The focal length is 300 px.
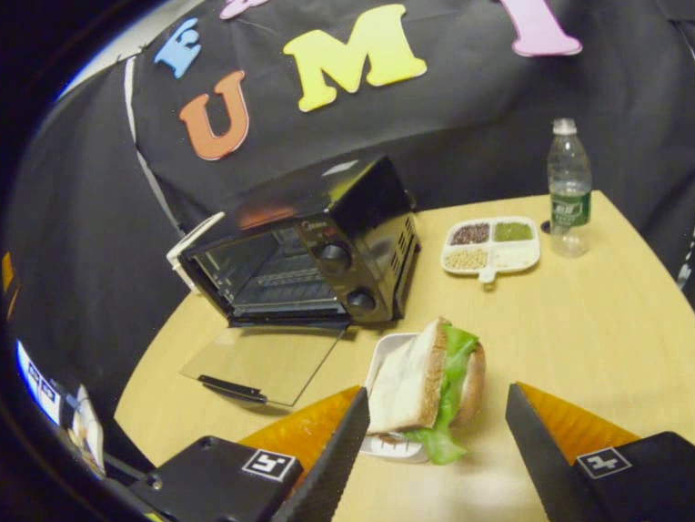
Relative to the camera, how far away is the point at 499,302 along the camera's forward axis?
0.33 m

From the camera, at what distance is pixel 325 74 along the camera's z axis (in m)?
0.63

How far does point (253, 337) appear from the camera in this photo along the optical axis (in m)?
0.52

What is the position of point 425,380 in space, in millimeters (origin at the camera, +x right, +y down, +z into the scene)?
(48, 90, 176)

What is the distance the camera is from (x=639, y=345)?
176mm

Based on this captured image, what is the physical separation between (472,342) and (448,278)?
0.24 m

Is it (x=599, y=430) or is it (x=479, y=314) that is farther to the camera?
(x=479, y=314)

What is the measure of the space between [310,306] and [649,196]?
799 millimetres

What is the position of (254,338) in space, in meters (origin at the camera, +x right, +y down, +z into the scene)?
(-0.182, 0.157, 0.518)

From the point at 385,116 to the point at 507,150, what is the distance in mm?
298

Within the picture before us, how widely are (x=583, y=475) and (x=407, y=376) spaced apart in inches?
6.50

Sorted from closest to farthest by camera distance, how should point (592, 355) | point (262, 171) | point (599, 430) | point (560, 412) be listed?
point (599, 430) → point (560, 412) → point (592, 355) → point (262, 171)

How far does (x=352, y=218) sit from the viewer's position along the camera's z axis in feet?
1.08

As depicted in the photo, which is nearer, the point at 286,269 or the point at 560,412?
the point at 560,412

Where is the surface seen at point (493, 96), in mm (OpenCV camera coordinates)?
(276, -409, 476)

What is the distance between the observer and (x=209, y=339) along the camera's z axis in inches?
24.03

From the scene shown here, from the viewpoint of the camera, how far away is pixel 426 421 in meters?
0.16

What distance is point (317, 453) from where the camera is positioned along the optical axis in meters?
0.08

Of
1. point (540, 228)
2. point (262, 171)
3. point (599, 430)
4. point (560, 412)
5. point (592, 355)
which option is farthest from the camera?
point (262, 171)

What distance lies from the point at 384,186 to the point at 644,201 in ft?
2.08

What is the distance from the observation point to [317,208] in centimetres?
31.2

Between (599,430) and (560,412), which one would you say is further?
(560,412)

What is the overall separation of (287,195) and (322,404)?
374 millimetres
